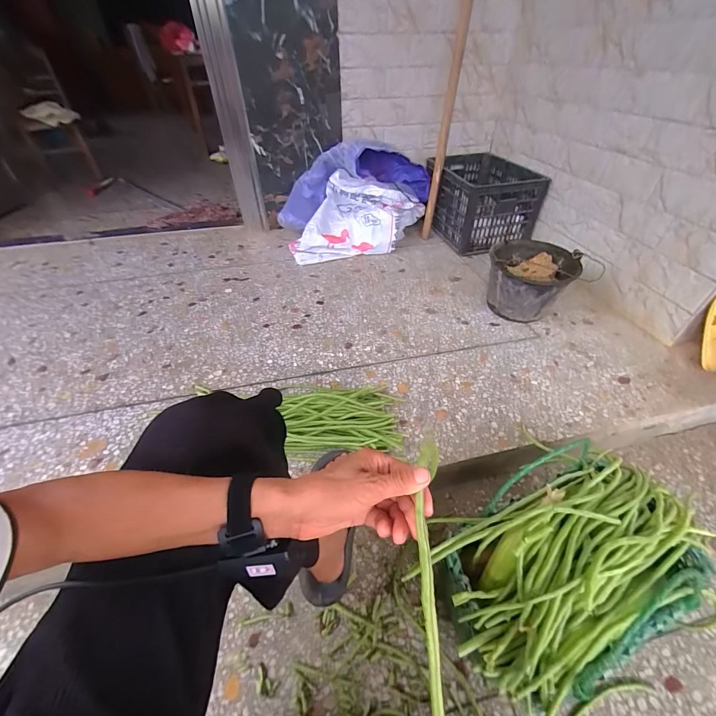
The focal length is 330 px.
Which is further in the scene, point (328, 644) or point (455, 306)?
point (455, 306)

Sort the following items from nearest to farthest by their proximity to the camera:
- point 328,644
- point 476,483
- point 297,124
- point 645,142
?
point 328,644
point 476,483
point 645,142
point 297,124

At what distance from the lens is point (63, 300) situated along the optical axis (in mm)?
1166

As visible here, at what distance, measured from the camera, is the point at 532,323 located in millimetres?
1073

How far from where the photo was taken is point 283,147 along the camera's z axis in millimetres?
1336

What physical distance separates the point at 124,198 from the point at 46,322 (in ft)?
3.719

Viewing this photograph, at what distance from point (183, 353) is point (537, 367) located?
1.033 m

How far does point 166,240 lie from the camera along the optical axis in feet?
4.765

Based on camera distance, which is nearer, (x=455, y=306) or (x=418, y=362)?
(x=418, y=362)

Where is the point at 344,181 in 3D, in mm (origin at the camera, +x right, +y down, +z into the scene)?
(-57, -749, 1399)

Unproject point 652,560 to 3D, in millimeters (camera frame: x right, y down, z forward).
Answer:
(437, 300, 490)

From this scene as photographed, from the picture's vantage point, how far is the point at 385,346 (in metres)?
1.020

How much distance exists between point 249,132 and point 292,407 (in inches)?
45.33

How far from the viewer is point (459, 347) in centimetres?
101.6

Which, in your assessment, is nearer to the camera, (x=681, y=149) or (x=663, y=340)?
(x=681, y=149)

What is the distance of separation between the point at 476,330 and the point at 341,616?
841mm

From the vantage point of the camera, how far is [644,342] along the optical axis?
1.010m

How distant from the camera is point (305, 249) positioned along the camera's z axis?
138.2 centimetres

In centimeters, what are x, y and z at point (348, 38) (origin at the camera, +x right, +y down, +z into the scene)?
(-3.6, -118.1, 121.9)

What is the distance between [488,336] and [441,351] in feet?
0.567

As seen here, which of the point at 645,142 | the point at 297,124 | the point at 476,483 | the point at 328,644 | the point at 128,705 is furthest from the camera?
the point at 297,124

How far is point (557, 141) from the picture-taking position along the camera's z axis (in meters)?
1.233

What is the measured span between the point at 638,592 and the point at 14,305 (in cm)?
179.4
